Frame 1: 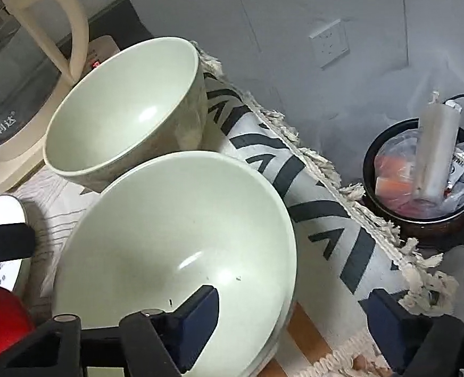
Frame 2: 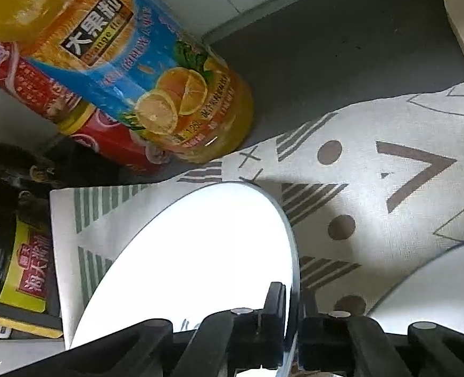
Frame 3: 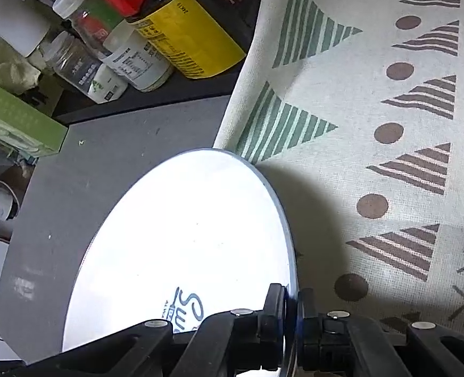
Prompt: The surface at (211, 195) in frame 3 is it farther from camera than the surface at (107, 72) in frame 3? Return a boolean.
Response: False

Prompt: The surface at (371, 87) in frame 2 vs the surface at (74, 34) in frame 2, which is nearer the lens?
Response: The surface at (74, 34) in frame 2.

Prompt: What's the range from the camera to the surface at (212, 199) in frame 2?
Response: 19.3 cm.

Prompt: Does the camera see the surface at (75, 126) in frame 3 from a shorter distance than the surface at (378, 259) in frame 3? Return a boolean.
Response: False

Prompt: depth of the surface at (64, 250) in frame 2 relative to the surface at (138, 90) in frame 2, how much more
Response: 5.0 cm.

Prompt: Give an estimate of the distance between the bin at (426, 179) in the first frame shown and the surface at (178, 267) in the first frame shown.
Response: 49.0 cm.

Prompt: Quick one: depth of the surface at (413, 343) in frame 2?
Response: 7.9 cm.

